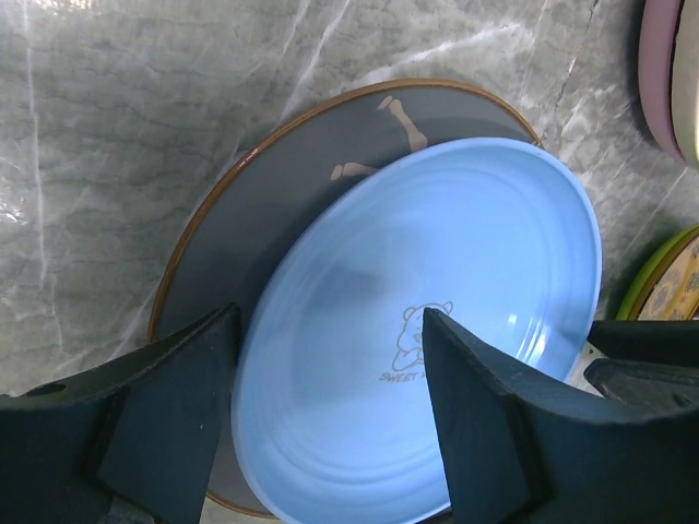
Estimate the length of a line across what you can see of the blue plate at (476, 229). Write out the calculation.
True size ≈ 18.6 cm
Opposite edges: (258, 496), (563, 166)
Size in the image = √((563 − 258)² + (496 − 166)²) = 449 px
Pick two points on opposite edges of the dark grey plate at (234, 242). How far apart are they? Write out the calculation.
True size ≈ 13.9 cm
Opposite edges: (157, 295), (481, 90)
Size in the image = √((481 − 157)² + (295 − 90)²) = 383 px
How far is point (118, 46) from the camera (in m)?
0.12
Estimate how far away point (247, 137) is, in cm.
15.2
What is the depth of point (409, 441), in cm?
23.9
